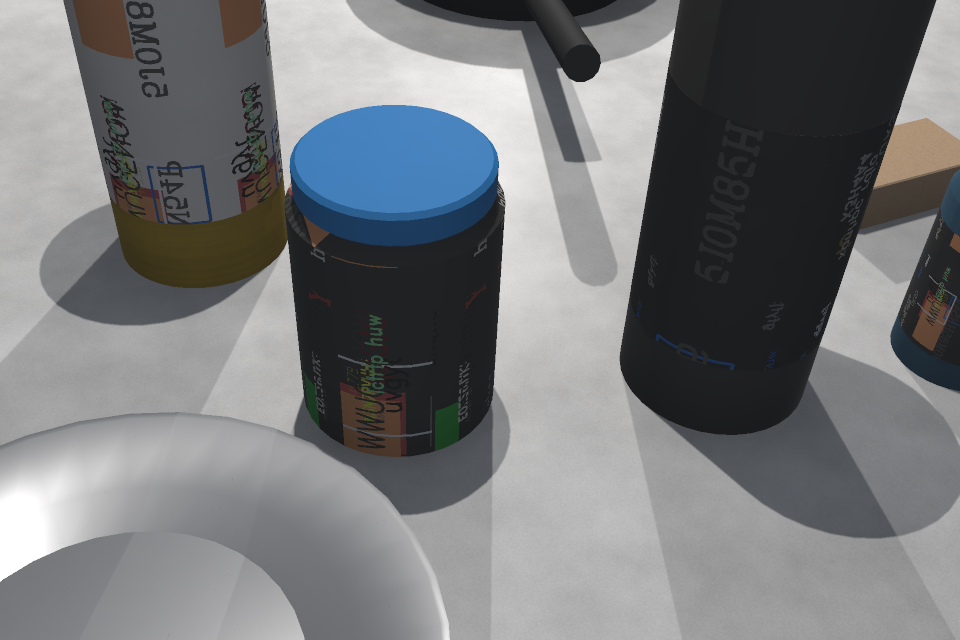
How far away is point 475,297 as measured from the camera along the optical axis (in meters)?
0.410

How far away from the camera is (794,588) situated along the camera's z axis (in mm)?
414

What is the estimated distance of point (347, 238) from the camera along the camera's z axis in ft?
1.251

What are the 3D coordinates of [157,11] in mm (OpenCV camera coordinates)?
(-134, -128, 440)

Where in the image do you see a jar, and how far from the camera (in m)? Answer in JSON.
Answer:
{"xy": [396, 276], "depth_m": 0.385}

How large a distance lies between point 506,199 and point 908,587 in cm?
30.1

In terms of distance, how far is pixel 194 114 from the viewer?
47.4 centimetres

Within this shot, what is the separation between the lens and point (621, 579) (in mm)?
414

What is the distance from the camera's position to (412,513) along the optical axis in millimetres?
435

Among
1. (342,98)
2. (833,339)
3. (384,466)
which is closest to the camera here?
(384,466)

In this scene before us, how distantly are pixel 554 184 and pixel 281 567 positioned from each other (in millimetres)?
302

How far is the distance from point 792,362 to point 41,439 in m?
0.316

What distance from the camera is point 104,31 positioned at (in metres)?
0.448

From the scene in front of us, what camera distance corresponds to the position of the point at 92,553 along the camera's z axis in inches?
16.12

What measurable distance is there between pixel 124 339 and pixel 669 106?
0.915ft

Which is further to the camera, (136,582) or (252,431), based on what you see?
(252,431)

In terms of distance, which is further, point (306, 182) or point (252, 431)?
point (252, 431)

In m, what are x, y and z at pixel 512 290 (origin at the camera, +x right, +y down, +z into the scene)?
(0.017, -0.015, 0.546)
